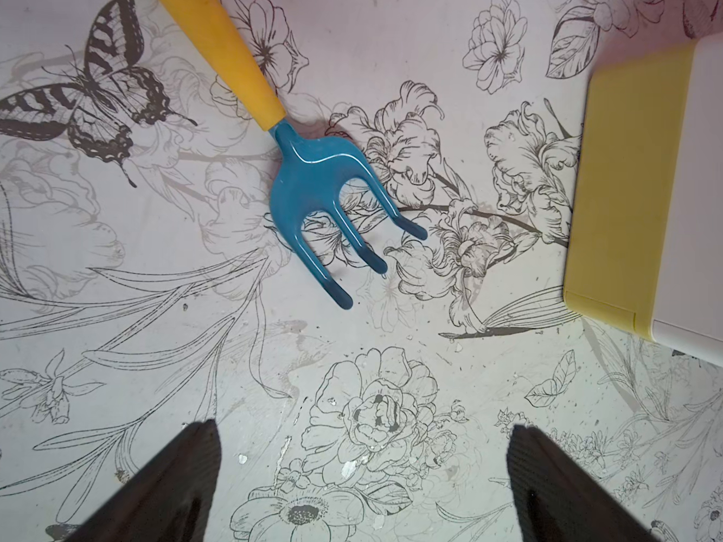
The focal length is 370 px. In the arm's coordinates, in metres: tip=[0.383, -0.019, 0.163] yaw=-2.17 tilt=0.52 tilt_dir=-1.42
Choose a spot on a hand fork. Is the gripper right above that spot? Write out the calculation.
Hand fork: at (324, 162)
Going straight down, the gripper lands at: (274, 294)
Gap right in the picture ≈ 0.030 m
Gap up in the picture ≈ 0.078 m
Picture right, in the arm's axes = (cos(yaw), sin(yaw)) = (cos(-2.17), sin(-2.17)) = (-0.564, -0.826)
Picture up, in the arm's axes = (-sin(yaw), cos(yaw)) = (0.826, -0.564)
Move = gap right × picture right + gap up × picture up = 0.030 × (-0.564, -0.826) + 0.078 × (0.826, -0.564) = (0.048, -0.069) m
New position = tip + move = (0.383, -0.019) + (0.048, -0.069) = (0.431, -0.088) m
Length of the move = √(0.048² + (-0.069)²) = 0.084 m
Lined up (within 0.02 m)? 0.084 ≥ 0.02, so no
